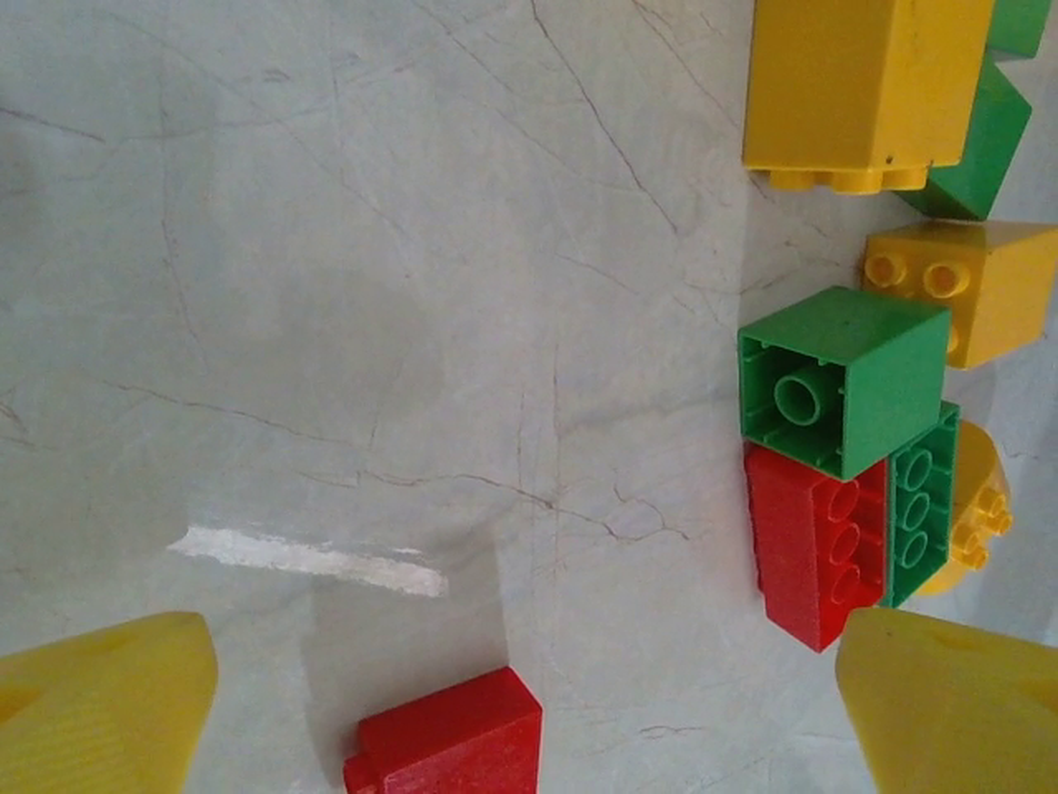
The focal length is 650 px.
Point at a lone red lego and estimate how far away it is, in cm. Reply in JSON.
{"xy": [447, 736], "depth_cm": 13.7}
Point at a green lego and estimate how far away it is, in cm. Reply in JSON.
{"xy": [843, 373], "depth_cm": 15.0}
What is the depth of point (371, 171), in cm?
10.6
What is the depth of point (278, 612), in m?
0.122
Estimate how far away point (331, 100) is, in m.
0.100
